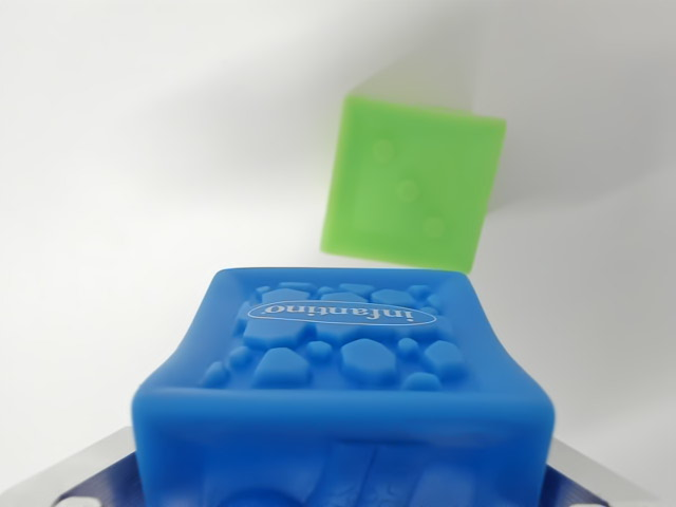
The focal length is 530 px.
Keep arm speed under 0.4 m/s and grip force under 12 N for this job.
- Work out whether the surface at x=364, y=135 or the surface at x=188, y=283 is the more distant one.
- the surface at x=188, y=283
- I'm trying to tell which is farther from the camera, the surface at x=3, y=394 or the green cube at x=414, y=190.
- the surface at x=3, y=394
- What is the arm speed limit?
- 0.4 m/s
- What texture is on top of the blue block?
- raised pebble-like bumps
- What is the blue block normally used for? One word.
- playing
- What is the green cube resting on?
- The green cube is on a white surface.
